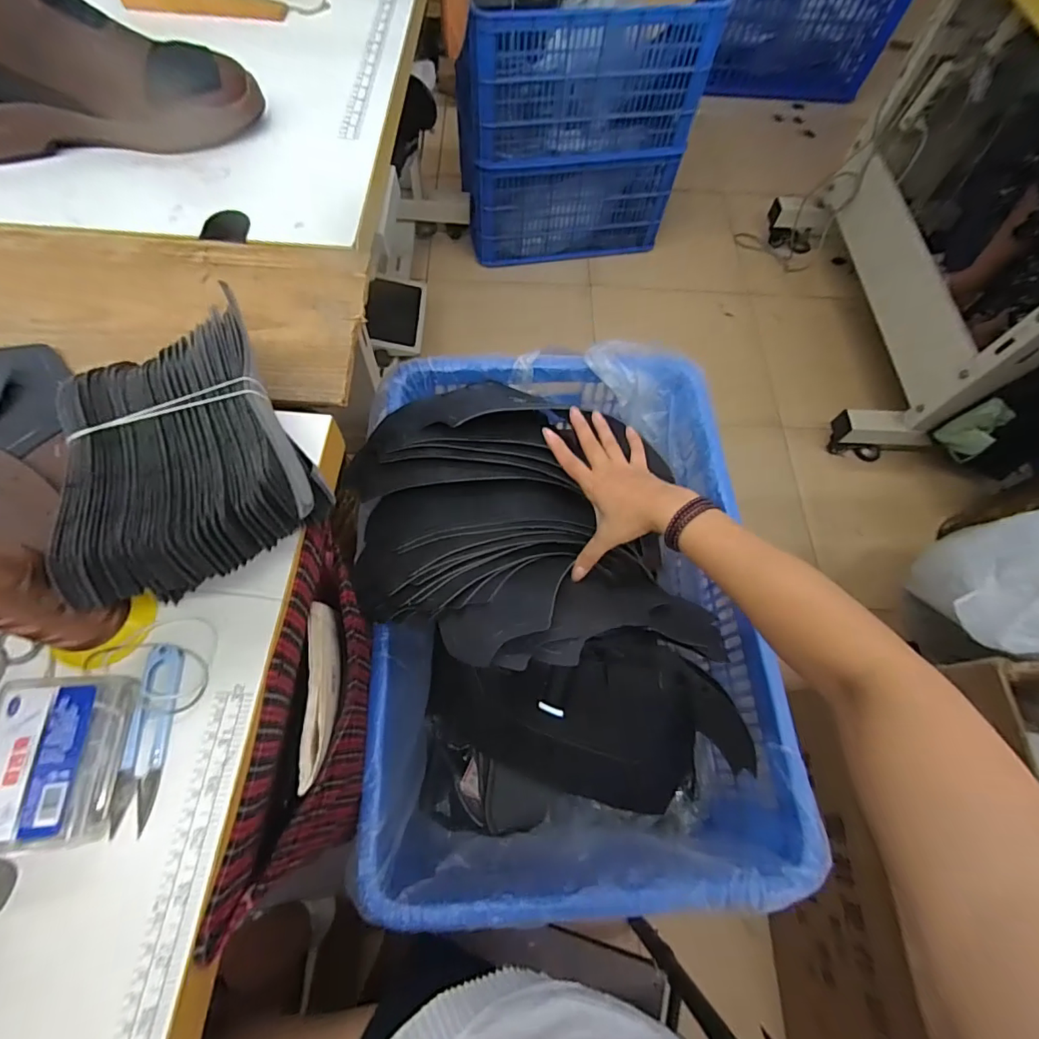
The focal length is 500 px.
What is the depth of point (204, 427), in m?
0.28
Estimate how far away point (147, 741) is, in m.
0.29
